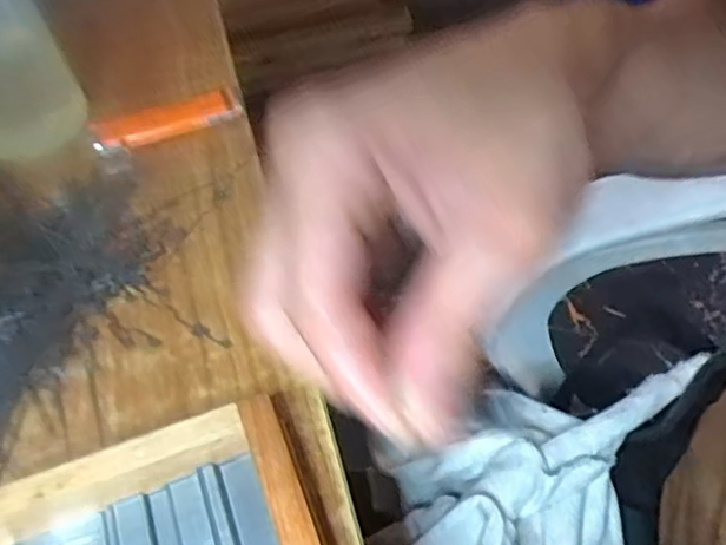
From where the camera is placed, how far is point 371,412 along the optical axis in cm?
19.1

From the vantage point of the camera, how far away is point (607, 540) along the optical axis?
0.39 metres

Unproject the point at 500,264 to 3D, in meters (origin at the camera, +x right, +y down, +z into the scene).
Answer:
(0.036, -0.002, 0.190)

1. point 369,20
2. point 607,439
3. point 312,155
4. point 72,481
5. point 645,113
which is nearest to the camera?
point 312,155

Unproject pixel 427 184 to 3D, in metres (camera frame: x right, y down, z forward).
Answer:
(0.017, -0.023, 0.193)

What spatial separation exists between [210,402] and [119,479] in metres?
0.05

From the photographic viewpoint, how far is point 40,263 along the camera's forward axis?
343 millimetres

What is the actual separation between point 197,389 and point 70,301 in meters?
0.08

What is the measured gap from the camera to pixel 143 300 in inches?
13.01

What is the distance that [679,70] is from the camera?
292mm

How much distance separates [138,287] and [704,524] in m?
0.30

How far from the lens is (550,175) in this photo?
19.1 cm

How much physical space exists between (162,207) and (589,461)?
0.26m

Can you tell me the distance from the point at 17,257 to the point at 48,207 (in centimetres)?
3.8

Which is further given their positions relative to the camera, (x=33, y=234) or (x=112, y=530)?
(x=33, y=234)

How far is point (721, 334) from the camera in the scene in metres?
0.58

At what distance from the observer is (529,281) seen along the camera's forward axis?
193mm

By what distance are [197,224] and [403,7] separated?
1.45m

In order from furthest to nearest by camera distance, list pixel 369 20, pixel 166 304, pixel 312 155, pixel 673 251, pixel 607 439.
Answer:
pixel 369 20
pixel 673 251
pixel 607 439
pixel 166 304
pixel 312 155

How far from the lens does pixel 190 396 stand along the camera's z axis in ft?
0.97

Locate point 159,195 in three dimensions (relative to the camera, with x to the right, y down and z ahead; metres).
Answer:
(-0.105, -0.040, 0.378)

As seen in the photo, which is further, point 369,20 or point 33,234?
point 369,20

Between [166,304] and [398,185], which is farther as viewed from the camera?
[166,304]
